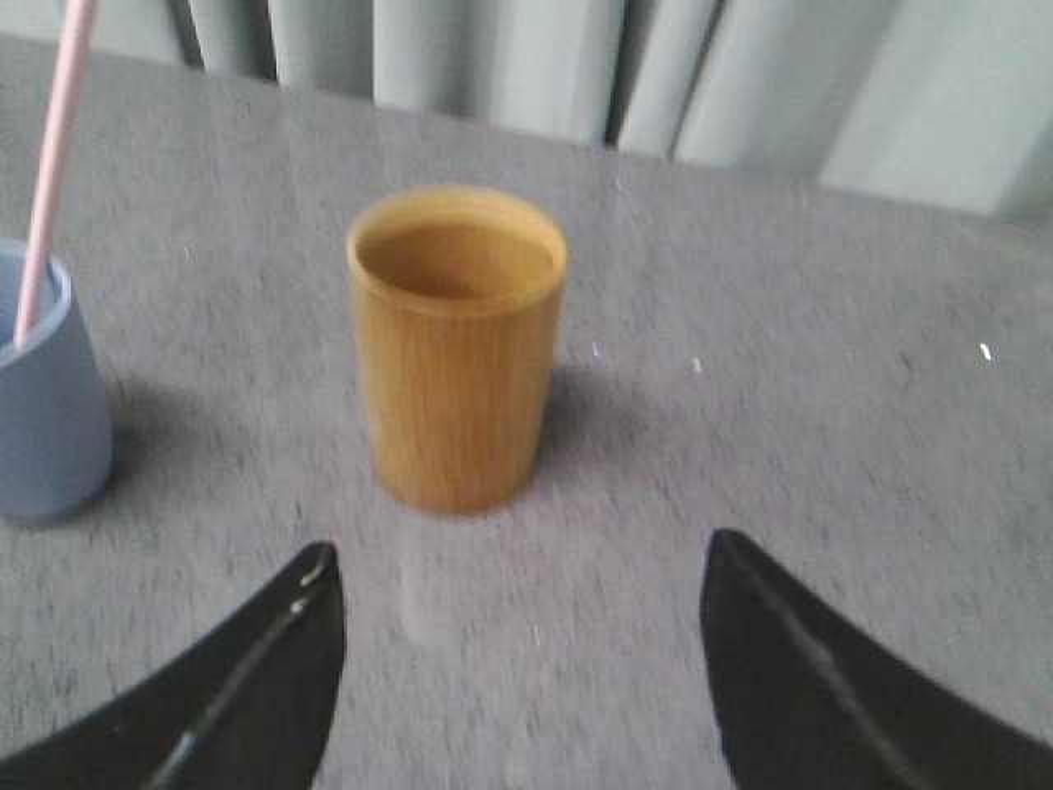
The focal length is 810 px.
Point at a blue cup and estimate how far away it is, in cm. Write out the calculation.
Position in the image: (56, 435)
Edge pixels: (55, 260), (55, 517)
Size in the image = 517 - 260 = 257 px
Actual size: about 11.0 cm
Depth = focal length * actual size / size in the image = 810 * 11.0 / 257 = 34.7 cm
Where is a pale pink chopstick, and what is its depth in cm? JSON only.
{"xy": [68, 83], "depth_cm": 27.1}
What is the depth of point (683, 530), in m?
0.37
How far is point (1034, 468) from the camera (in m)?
0.42
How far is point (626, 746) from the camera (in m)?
0.30
